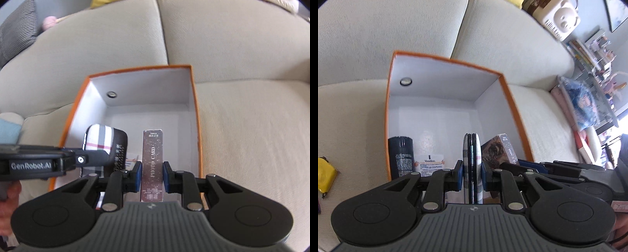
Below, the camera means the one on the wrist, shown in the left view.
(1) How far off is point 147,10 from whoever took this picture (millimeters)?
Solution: 284
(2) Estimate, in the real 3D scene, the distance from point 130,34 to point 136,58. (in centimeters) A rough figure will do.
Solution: 8
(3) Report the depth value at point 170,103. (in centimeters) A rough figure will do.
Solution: 33
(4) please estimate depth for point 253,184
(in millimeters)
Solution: 230
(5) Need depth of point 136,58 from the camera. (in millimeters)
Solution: 372
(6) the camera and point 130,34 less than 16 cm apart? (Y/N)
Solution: N.
